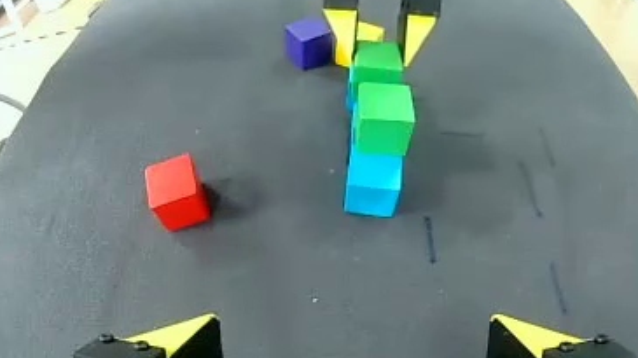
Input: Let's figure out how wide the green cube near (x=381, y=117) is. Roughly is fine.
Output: ~3 centimeters
